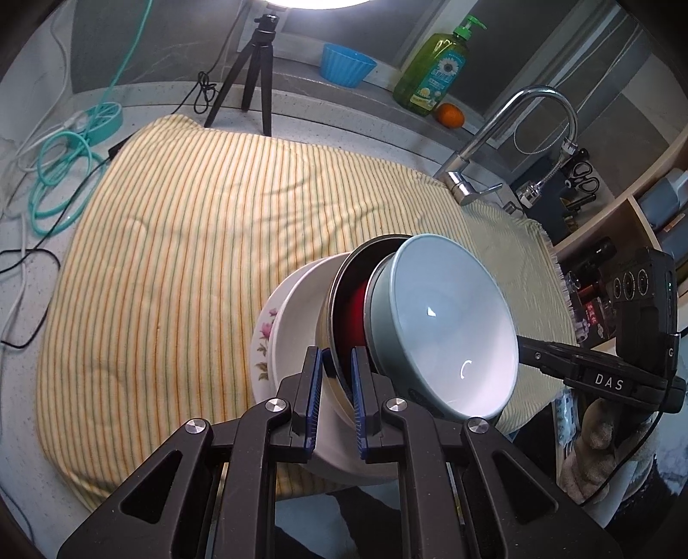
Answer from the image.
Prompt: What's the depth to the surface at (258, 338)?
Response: 18.3cm.

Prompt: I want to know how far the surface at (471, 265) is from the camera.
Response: 16.1cm.

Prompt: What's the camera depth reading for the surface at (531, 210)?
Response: 60.7cm.

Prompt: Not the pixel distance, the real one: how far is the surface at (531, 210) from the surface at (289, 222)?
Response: 72.1cm.

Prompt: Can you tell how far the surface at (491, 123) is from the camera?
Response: 33.2cm.

